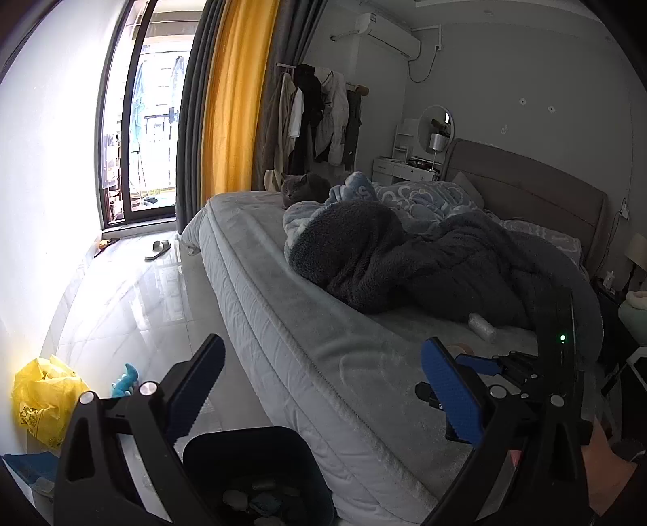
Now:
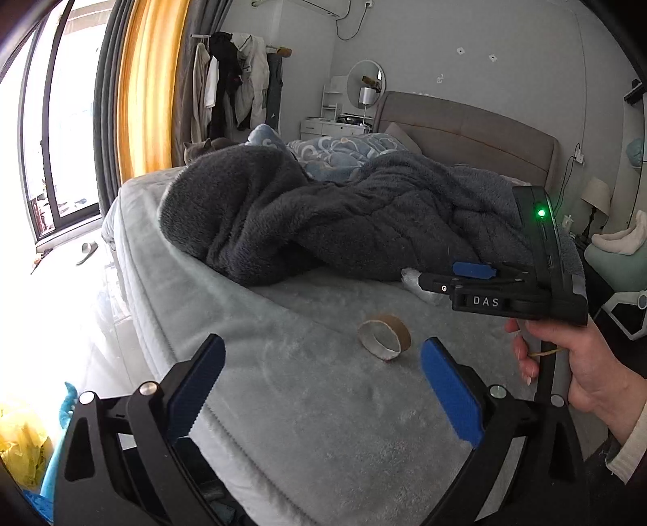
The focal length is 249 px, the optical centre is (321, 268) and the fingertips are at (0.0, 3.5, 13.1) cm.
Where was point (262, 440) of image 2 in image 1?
[380, 417]
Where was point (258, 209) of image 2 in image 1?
[379, 257]
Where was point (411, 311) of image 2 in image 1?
[474, 345]
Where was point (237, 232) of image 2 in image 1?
[361, 271]
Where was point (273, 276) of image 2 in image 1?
[381, 308]
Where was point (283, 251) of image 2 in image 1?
[391, 290]
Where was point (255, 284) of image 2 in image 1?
[368, 312]
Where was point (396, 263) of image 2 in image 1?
[467, 309]
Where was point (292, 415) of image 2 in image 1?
[401, 401]
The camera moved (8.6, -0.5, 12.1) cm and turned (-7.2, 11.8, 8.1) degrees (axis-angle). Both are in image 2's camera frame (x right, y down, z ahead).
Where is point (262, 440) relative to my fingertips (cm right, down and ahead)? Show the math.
In image 1: (380, 417)
Lens distortion: too large to triangulate
Estimated depth ≈ 16.4 cm
Right of the camera ≈ -4.8 cm
Down from the camera ≈ 14.1 cm
From the fingertips = (right, down, depth) - fingertips = (-4.8, 14.1, 16.4) - (0.0, 3.5, 13.1) = (-4.8, 10.6, 3.3) cm
Between the fingers? no
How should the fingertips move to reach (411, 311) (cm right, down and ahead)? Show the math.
In image 1: (474, 345)
Lens distortion: too large to triangulate
Estimated depth ≈ 32.5 cm
Right of the camera ≈ 12.4 cm
Down from the camera ≈ 6.0 cm
From the fingertips = (right, down, depth) - fingertips = (12.4, 6.0, 32.5) - (0.0, 3.5, 13.1) = (12.4, 2.5, 19.4) cm
Between the fingers? no
